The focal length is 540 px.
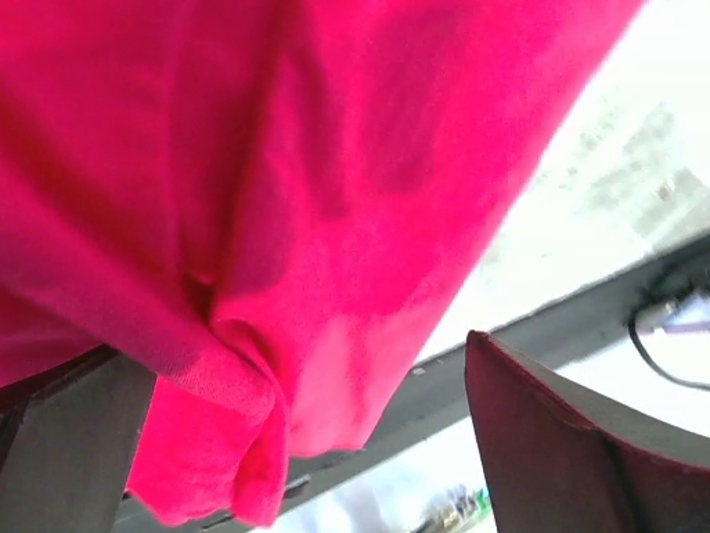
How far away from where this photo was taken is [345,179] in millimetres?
135

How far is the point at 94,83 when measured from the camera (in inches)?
3.73

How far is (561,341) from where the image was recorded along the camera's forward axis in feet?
1.214

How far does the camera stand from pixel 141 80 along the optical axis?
0.325 feet

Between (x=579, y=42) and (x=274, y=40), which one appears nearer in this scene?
(x=274, y=40)

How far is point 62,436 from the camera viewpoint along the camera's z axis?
0.316 ft

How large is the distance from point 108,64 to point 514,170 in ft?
0.372

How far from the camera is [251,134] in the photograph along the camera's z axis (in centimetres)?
11.7

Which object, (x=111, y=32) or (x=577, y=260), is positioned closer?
(x=111, y=32)

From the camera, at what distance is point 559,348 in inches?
14.95

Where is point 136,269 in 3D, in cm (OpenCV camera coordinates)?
(-5.0, 0.1, 12.2)

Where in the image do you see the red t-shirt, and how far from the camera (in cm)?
[303,147], 12.3 cm

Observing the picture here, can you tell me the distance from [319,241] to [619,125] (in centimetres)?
12.3

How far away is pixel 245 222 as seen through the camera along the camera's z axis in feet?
0.417

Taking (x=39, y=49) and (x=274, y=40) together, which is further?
(x=274, y=40)

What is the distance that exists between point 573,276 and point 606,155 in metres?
0.097

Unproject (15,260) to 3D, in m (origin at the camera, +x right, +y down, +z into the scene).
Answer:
(-0.067, -0.001, 0.103)

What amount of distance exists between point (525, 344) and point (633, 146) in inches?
5.99

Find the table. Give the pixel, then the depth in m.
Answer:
[663, 92], 0.193 m
